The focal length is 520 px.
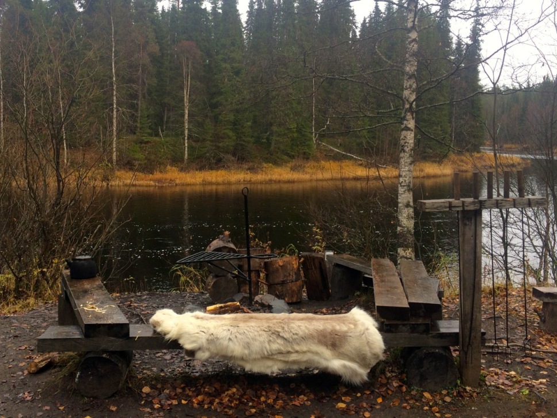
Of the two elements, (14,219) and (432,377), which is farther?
(14,219)

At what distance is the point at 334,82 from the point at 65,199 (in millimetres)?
5275

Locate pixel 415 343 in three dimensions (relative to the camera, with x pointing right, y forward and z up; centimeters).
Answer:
(102, 389, -101)

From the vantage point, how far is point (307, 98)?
816 centimetres

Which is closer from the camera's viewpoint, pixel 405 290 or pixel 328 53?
pixel 405 290

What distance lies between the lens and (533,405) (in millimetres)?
3736

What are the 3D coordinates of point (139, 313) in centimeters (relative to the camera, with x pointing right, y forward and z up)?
(-161, 601, -122)

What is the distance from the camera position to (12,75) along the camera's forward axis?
9.44 metres

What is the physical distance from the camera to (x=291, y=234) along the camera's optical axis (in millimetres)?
15408

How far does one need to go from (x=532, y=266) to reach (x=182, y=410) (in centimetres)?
941

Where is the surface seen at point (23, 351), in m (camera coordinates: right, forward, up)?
(-2.36, 4.78, -1.32)

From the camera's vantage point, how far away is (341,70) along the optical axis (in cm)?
770

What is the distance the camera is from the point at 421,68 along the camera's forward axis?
28.3 ft

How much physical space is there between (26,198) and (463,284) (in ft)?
23.0

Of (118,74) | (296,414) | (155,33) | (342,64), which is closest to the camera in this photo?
(296,414)

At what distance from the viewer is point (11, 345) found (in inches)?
196

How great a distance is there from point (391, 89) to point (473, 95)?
1282 millimetres

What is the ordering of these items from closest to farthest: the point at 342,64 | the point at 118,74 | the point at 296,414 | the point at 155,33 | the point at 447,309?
the point at 296,414 < the point at 447,309 < the point at 342,64 < the point at 118,74 < the point at 155,33

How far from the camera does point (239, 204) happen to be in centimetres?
2149

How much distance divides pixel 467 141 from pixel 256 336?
6.00 m

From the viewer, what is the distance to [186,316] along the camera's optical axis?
155 inches

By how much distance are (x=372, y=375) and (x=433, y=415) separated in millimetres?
610

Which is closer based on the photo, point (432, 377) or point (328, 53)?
point (432, 377)
